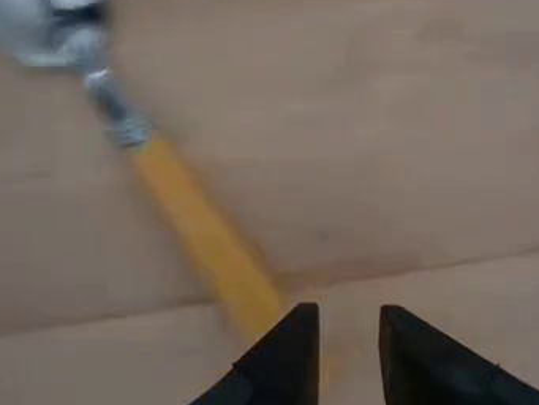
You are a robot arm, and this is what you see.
To place a caption next to the spoon @ (185,212) outside the gap between the spoon @ (185,212) and the gripper, should it sit to the left or right of the spoon @ (185,212)?

left

Which side edge, right or left, would the spoon @ (185,212) leave the frame through if it took the longest horizontal path out?

right

